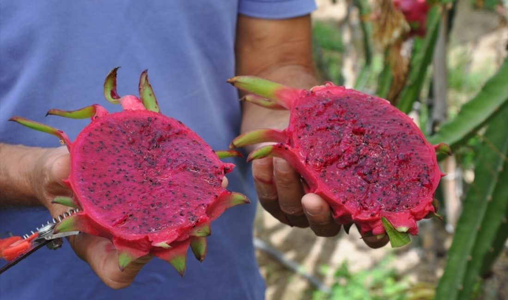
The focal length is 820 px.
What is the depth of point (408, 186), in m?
0.489
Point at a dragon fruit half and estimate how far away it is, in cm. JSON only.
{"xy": [142, 179], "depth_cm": 46.8}
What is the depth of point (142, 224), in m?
0.444
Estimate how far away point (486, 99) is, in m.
0.601
